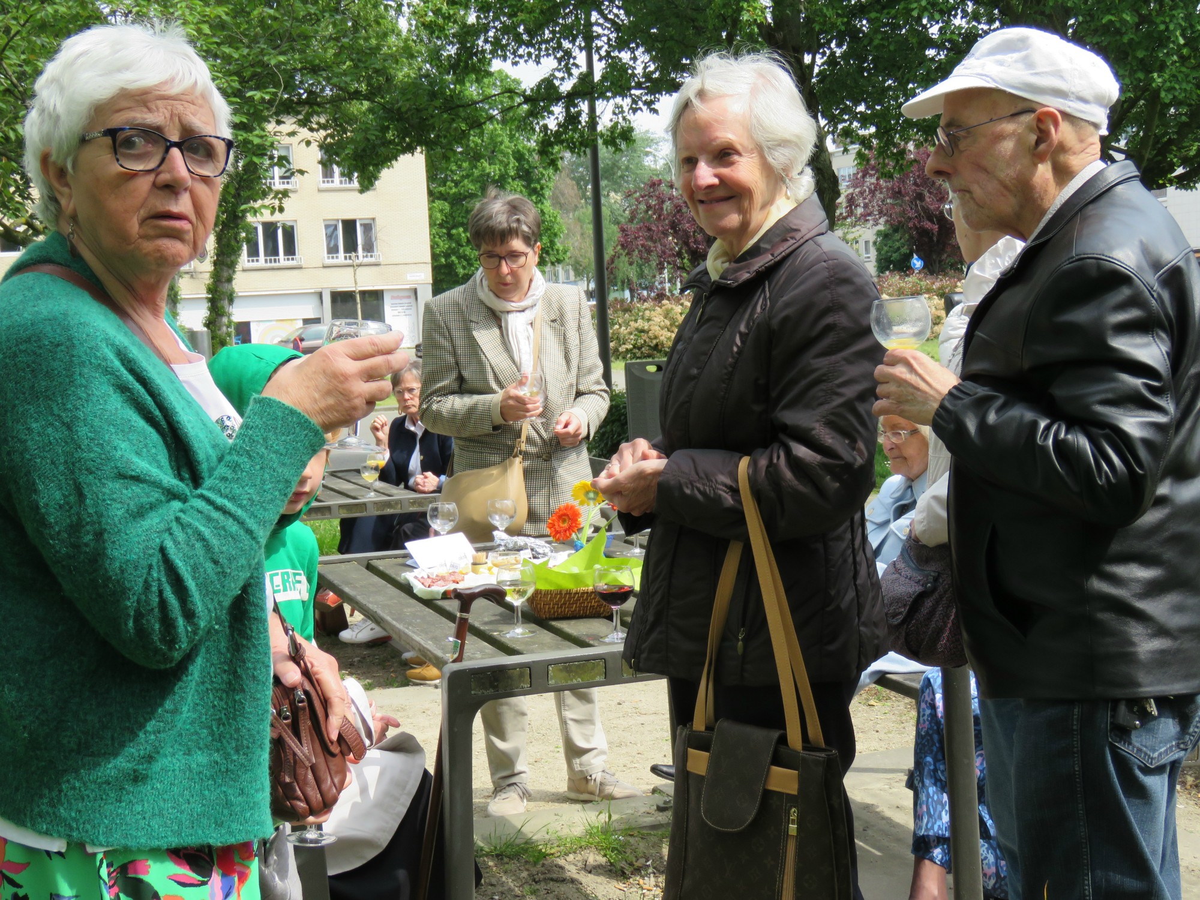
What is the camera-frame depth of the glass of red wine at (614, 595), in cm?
326.6
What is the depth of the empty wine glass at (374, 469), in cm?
743.4
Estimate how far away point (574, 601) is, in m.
3.498
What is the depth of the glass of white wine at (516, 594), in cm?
338.9
